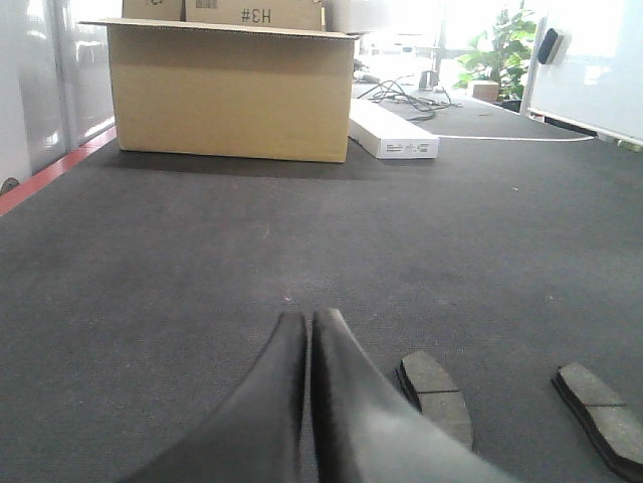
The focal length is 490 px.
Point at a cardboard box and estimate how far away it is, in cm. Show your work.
Location: (199, 88)
Opposite edges: (113, 83), (349, 97)
Size in the image = sqrt((349 - 113)^2 + (97 - 83)^2) = 236 px
True size ≈ 44.5 cm
Depth = focal length * true size / size in the image = 490 * 44.5 / 236 = 92.4 cm
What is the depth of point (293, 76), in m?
0.937
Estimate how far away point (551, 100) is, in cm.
169.9
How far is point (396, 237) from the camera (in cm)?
65.5
